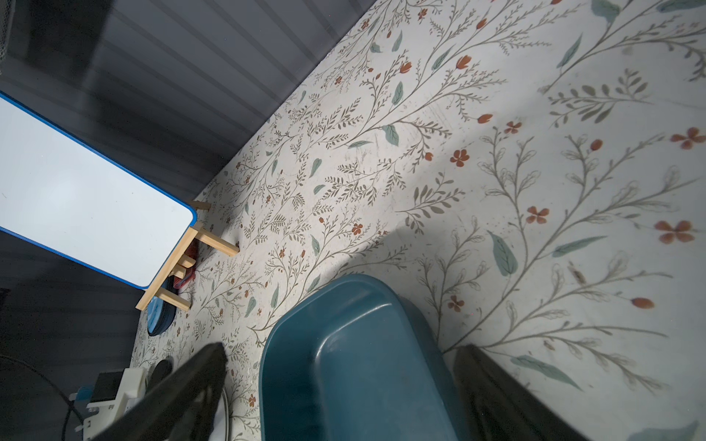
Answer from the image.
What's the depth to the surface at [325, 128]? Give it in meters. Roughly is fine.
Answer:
0.39 meters
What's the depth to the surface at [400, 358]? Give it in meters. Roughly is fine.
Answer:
0.21 meters
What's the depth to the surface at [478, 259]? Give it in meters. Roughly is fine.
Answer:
0.20 meters
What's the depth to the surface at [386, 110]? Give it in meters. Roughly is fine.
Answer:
0.32 meters
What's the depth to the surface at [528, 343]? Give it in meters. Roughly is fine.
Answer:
0.17 meters
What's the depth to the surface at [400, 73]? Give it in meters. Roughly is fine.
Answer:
0.32 meters
